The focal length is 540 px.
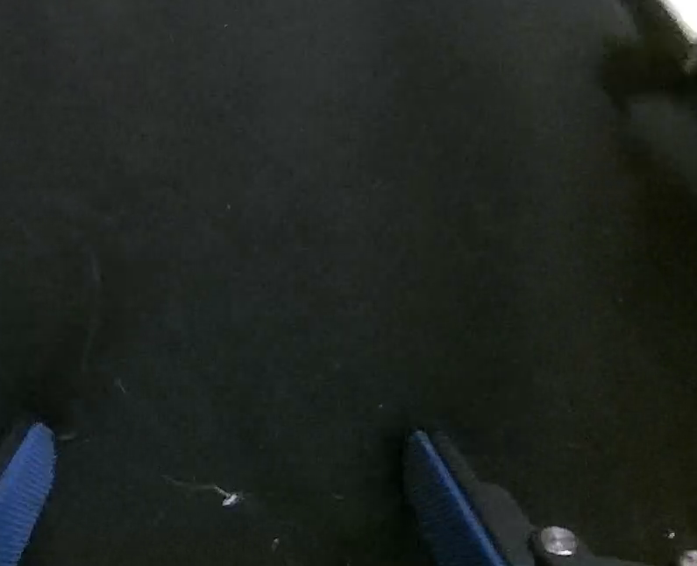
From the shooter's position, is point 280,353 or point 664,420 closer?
point 280,353

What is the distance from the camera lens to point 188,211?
106 millimetres

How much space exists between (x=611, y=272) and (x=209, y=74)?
12.2 centimetres

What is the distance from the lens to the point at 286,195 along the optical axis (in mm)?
113

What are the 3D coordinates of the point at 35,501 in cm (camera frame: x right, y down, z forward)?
(-5.7, 4.2, 8.3)

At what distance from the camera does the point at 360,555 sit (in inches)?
4.53

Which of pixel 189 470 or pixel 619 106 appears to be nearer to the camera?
pixel 189 470

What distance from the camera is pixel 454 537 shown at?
9.0 cm

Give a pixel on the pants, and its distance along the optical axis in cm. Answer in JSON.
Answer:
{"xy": [225, 120], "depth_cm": 11.0}

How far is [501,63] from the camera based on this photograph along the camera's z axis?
0.458ft

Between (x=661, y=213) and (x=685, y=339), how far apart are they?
0.139ft

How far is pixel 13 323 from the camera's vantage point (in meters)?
0.091

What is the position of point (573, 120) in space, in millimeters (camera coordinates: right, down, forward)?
(70, -48, 148)

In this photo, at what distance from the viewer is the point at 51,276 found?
0.095m

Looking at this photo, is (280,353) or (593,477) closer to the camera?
(280,353)

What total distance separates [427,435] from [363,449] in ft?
0.048

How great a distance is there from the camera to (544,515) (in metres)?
0.133
